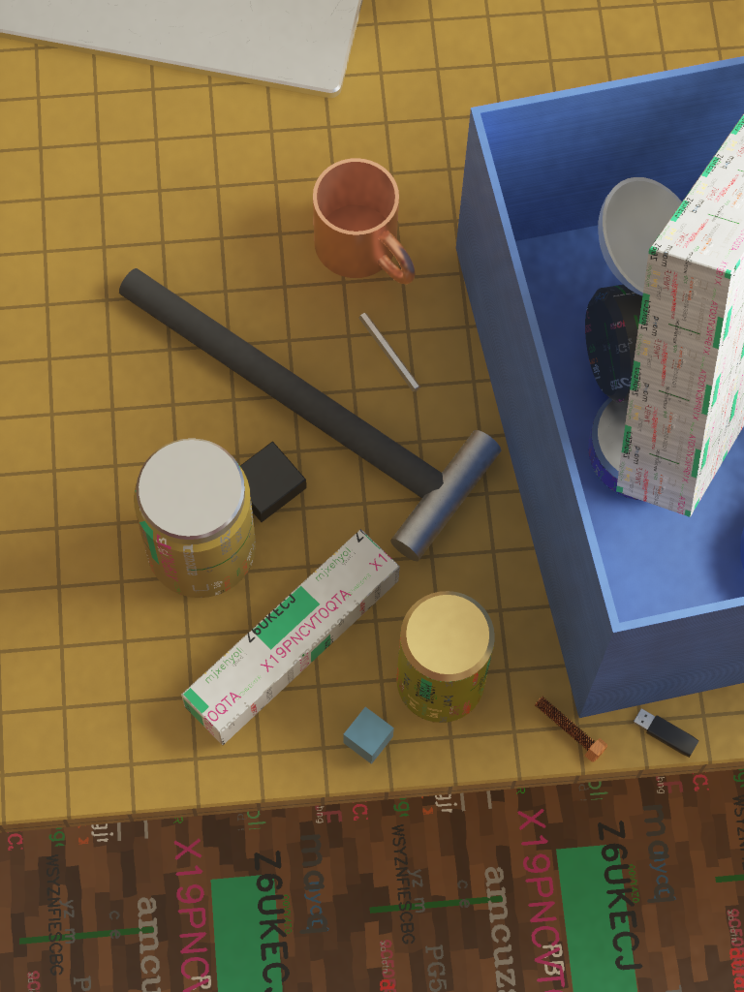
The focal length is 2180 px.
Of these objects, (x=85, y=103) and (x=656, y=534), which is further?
(x=85, y=103)

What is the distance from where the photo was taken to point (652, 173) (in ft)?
5.592

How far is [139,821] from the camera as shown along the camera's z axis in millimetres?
2384

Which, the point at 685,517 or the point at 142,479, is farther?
the point at 685,517

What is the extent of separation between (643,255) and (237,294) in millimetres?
331

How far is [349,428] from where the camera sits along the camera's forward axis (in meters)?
1.680

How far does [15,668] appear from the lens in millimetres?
1636

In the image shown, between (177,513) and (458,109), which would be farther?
(458,109)

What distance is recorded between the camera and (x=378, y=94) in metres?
1.812

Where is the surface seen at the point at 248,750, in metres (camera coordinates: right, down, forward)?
(-0.092, 0.188, 1.616)

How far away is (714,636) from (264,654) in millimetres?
333

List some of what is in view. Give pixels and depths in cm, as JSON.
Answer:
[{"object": "hammer", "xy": [328, 417], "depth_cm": 168.3}]

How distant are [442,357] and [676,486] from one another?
33.8cm

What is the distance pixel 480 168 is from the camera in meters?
1.570

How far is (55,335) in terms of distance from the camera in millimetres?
1732

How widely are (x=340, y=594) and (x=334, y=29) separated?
50.3cm

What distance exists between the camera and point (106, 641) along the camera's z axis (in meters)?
1.644

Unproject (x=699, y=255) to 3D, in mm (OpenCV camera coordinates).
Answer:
(199, -146, 1327)
